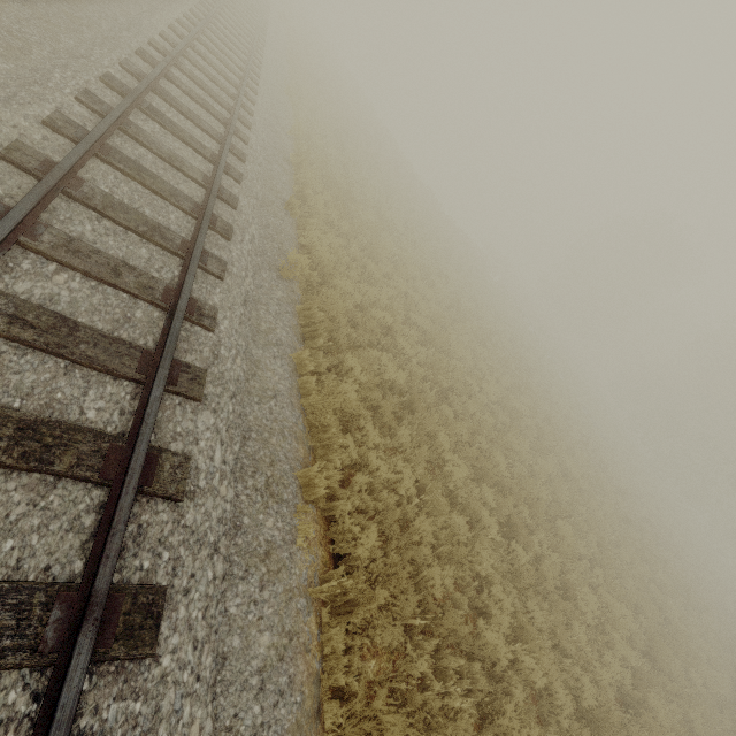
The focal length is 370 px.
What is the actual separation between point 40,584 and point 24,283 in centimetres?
257

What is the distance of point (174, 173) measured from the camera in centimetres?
599

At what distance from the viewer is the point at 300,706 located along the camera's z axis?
321cm

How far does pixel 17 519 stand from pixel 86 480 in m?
0.43

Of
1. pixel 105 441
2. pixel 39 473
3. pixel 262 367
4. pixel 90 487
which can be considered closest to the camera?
pixel 39 473

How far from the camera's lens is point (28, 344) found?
9.95 ft

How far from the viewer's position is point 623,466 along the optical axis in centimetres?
2508

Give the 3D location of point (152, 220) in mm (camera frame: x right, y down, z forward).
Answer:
(-2870, -1967, 4898)

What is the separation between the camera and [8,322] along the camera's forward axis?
3000 millimetres

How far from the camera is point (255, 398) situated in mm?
4738

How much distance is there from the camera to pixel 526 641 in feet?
20.0

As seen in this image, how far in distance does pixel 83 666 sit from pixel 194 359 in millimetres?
2784

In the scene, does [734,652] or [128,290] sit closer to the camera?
[128,290]

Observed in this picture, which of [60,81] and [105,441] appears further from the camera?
[60,81]

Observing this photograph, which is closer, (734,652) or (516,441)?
(516,441)

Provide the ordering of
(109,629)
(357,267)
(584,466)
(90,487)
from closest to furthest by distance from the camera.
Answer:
(109,629) → (90,487) → (357,267) → (584,466)

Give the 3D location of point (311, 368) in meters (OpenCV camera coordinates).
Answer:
(-0.90, 0.01, 5.79)

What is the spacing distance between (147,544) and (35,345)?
1887 millimetres

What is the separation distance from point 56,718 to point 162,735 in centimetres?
73

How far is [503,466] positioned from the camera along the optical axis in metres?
9.38

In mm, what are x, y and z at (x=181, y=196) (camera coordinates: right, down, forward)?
(-2874, -2644, 5660)
